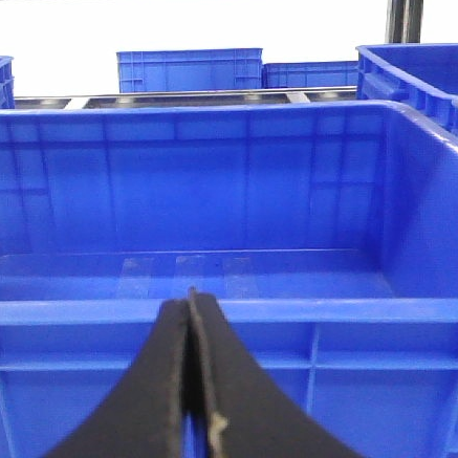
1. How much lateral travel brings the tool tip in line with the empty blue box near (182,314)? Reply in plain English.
Around 0.002 meters to the left.
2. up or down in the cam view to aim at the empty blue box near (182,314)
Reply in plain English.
Camera frame says up.
